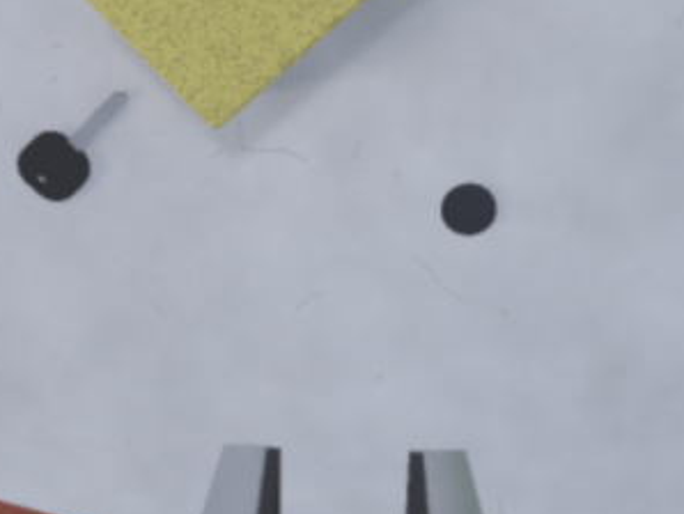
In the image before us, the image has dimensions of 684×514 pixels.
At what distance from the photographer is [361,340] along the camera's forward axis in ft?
1.51

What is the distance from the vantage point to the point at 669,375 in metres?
0.46

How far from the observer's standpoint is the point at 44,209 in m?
0.44

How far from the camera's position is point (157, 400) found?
1.581 ft

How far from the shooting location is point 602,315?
17.65 inches

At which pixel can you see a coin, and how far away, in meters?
(469, 209), 0.429 meters

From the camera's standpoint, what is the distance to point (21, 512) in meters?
1.72

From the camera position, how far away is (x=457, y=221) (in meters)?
0.43

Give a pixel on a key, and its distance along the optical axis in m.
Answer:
(63,154), 0.429 m

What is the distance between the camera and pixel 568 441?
0.48 m
